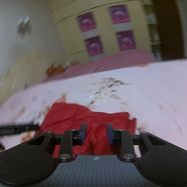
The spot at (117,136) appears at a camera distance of nine centimetres.
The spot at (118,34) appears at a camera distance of two hundred thirteen centimetres.
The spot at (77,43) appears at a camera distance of two hundred forty-seven centimetres.
